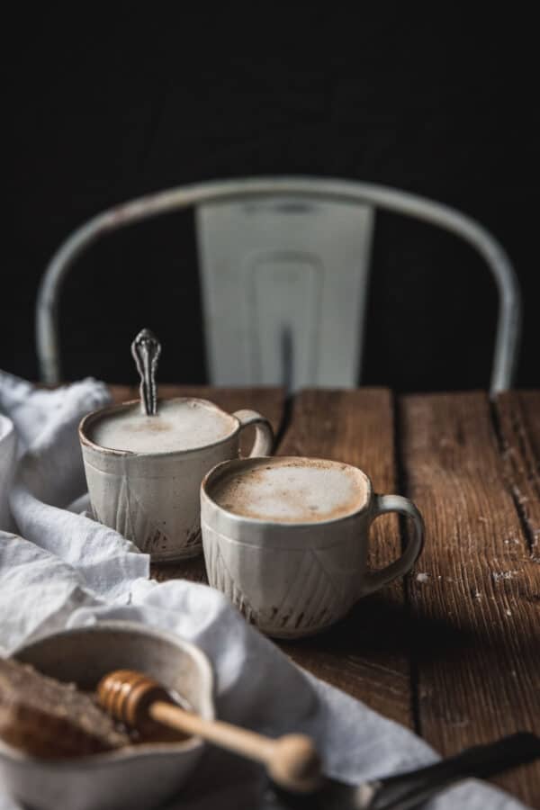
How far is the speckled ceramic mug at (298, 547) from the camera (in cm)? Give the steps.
Edges: (201, 543), (423, 543)
Actual size across the line of sight: about 13.4 cm
Size in the image = 423 - 201 = 222 px
Focal length: about 890 px
Distance = focal length * actual size / size in the image = 890 * 13.4 / 222 = 53.7 cm
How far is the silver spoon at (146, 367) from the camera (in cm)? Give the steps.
Edges: (146, 328), (146, 415)
Actual size across the line of sight: about 6.6 cm
Size in the image = 415 - 328 = 87 px
Distance = focal length * actual size / size in the image = 890 * 6.6 / 87 = 67.5 cm
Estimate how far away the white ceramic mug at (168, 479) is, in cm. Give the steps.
Edges: (80, 445), (273, 445)
Actual size across the line of sight: about 13.7 cm
Size in the image = 273 - 80 = 193 px
Distance = focal length * actual size / size in the image = 890 * 13.7 / 193 = 63.2 cm
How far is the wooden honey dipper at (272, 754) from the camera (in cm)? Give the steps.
Edges: (98, 685), (322, 775)
Actual size across the line of sight: about 10.4 cm
Size in the image = sqrt((322 - 98)^2 + (775 - 685)^2) = 241 px
Distance = focal length * actual size / size in the image = 890 * 10.4 / 241 = 38.4 cm
